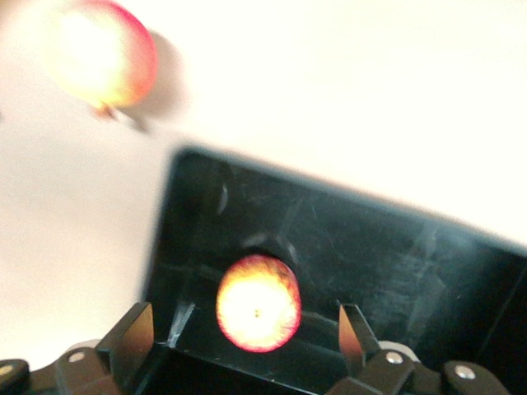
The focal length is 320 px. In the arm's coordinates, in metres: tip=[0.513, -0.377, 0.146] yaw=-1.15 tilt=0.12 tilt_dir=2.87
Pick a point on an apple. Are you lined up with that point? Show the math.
Apple: at (257, 304)
Spot straight below the gripper: (267, 238)
Offset right in the image: about -0.003 m
Offset up in the image: about -0.035 m
Image right, in the arm's axes = (cos(yaw), sin(yaw)) = (cos(-1.15), sin(-1.15)) = (0.408, -0.913)
Image up, in the arm's axes = (-sin(yaw), cos(yaw)) = (0.913, 0.408)
Move = offset right * image right + offset up * image up = -0.003 * (0.408, -0.913) + (-0.035) * (0.913, 0.408) = (-0.033, -0.012) m
New position = tip + move = (0.513, -0.377) + (-0.033, -0.012) = (0.480, -0.389) m
Length of the move = sqrt((-0.033)^2 + (-0.012)^2) = 0.035 m
Lined up (within 0.02 m)? 0.035 >= 0.02, so no
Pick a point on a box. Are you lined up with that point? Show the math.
Box: at (395, 263)
Spot straight below the gripper: (267, 238)
Offset right in the image: about 0.121 m
Offset up in the image: about -0.025 m
Image right, in the arm's axes = (cos(yaw), sin(yaw)) = (cos(-1.15), sin(-1.15)) = (0.408, -0.913)
Image up, in the arm's axes = (-sin(yaw), cos(yaw)) = (0.913, 0.408)
Move = offset right * image right + offset up * image up = 0.121 * (0.408, -0.913) + (-0.025) * (0.913, 0.408) = (0.027, -0.121) m
New position = tip + move = (0.513, -0.377) + (0.027, -0.121) = (0.540, -0.498) m
Length of the move = sqrt(0.027^2 + (-0.121)^2) = 0.124 m
Lined up (within 0.02 m)? 0.124 >= 0.02, so no
